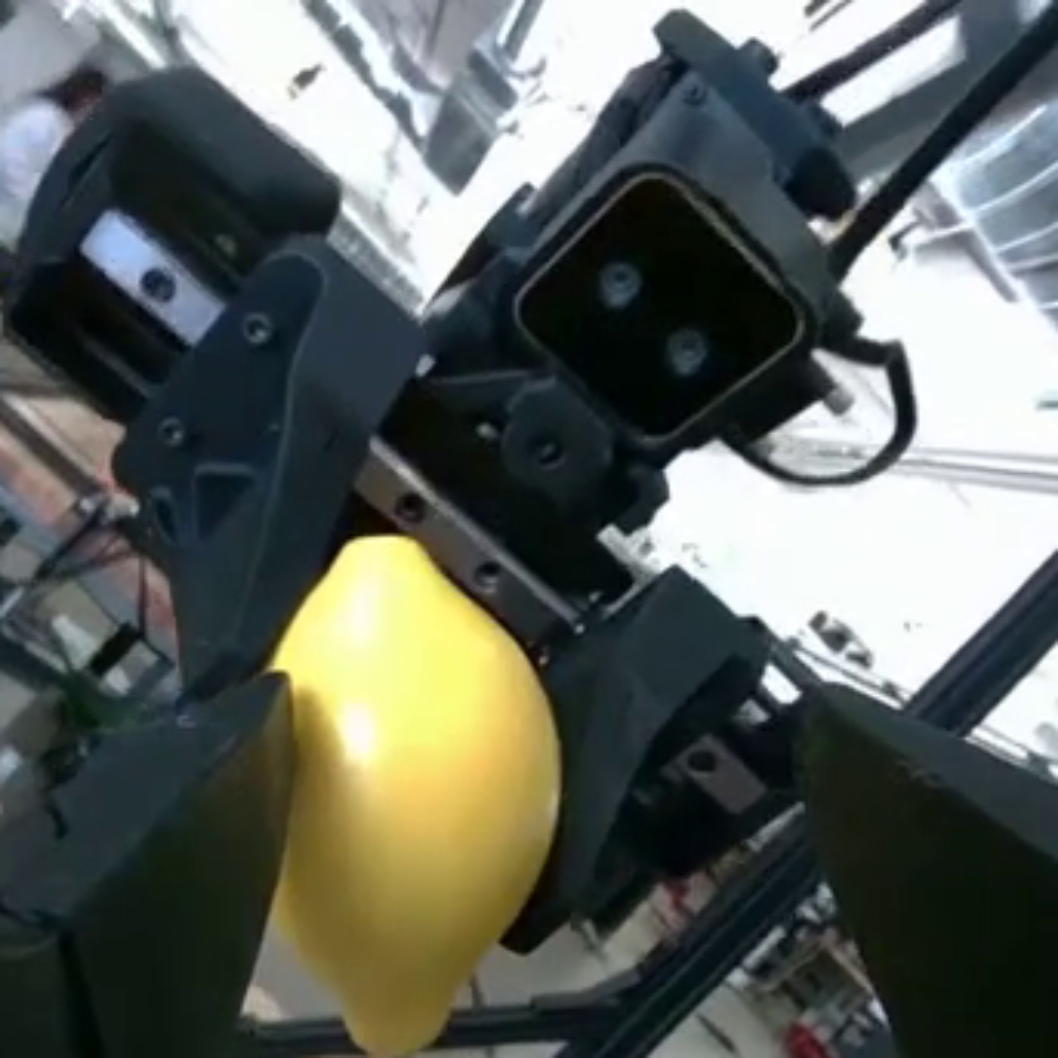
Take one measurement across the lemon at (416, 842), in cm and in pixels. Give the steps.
Real size ≈ 6.3 cm
Edges: (412, 537), (419, 1049)
Apparent size = sqrt((419 - 412)^2 + (1049 - 537)^2) = 512 px
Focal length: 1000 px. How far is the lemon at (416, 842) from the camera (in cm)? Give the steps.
Depth = focal length * real size / apparent size = 1000 * 6.3 / 512 = 12.3 cm
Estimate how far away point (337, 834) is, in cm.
11.3
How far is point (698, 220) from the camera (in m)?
0.181
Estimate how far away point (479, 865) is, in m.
0.116
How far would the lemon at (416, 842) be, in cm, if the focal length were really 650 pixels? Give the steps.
Depth = focal length * real size / apparent size = 650 * 6.3 / 512 = 8.0 cm
